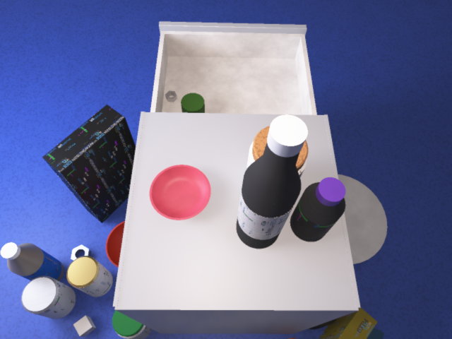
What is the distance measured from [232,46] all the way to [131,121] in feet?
1.536

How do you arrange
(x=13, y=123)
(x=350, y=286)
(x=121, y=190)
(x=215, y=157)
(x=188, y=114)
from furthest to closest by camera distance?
(x=13, y=123), (x=121, y=190), (x=188, y=114), (x=215, y=157), (x=350, y=286)

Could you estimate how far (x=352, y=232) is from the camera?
0.910m

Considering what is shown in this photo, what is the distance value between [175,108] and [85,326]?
510 millimetres

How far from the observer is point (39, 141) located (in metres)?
1.022

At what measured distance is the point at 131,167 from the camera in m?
0.866

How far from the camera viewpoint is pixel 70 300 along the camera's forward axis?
2.568 ft

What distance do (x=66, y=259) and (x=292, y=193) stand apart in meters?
0.719

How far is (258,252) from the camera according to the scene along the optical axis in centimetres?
46.7

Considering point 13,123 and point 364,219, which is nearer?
point 364,219

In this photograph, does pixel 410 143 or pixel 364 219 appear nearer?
pixel 364 219

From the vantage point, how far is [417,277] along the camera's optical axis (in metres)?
0.864

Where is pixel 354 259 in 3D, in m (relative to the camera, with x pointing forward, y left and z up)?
(0.866, -0.315, -0.221)

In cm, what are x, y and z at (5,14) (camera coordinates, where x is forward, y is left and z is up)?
(127.6, 79.8, 56.0)

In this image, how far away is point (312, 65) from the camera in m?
1.196

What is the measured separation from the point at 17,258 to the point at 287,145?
25.46 inches

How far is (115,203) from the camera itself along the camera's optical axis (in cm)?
90.6
